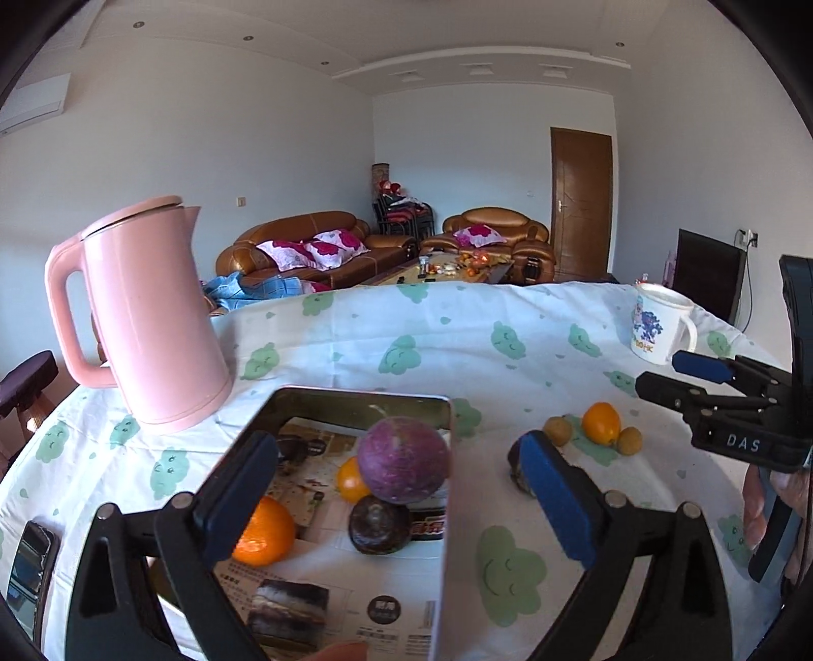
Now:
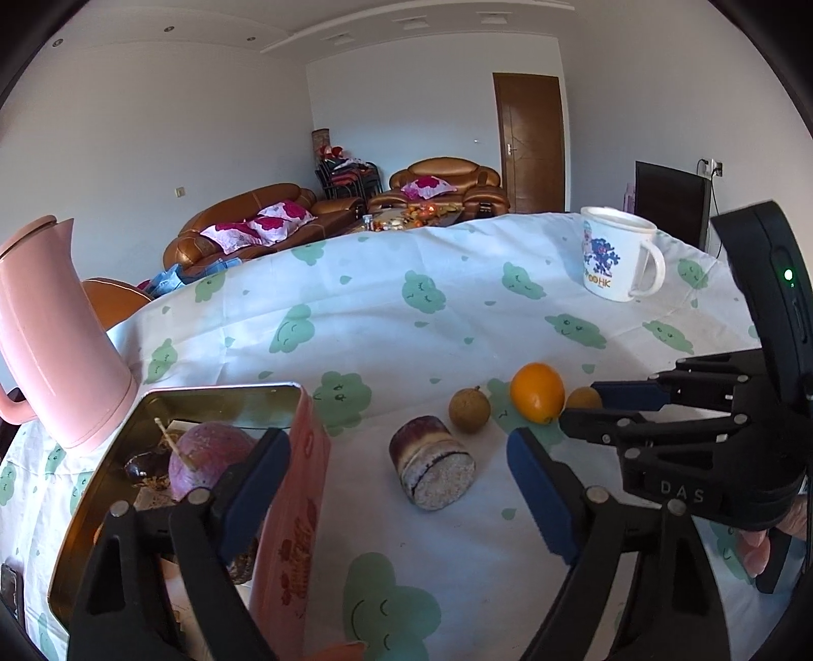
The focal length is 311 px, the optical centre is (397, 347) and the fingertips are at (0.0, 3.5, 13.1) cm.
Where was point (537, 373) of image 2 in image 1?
[603, 409]
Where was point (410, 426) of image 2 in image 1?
[527, 436]
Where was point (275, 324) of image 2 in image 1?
[383, 348]
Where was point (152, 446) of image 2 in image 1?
[280, 435]
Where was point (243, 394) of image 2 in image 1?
[384, 401]
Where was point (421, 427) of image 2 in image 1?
[534, 437]
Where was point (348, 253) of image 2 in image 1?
[448, 298]
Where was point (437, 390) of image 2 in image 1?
[531, 417]
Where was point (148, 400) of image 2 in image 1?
[278, 394]
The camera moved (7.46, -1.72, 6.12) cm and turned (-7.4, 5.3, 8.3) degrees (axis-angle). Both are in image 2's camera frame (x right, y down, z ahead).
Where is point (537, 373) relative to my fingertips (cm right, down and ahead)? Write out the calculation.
Same point in image 1: (603, 409)
Lens distortion: too large to triangulate
Estimated depth: about 17.8 cm
Right of the camera: about 8.6 cm
Down from the camera: about 1.6 cm
Offset = (right, down, depth) - fingertips = (8.6, 1.6, 17.8) - (0.0, 3.5, 13.1) = (8.6, -1.9, 4.7) cm
Between the fingers? no
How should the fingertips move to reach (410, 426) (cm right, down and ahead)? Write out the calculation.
Same point in image 1: (527, 436)
Lens distortion: too large to triangulate
Estimated depth: about 15.6 cm
Right of the camera = (x - centre x) * depth / focal length = (410 - 397) * 15.6 / 311 = 0.7 cm
Down from the camera = (y - centre y) * depth / focal length = (426 - 347) * 15.6 / 311 = 4.0 cm
Offset = (right, down, depth) - fingertips = (0.7, 4.0, 15.6) - (0.0, 3.5, 13.1) = (0.7, 0.5, 2.5) cm
Between the fingers? no
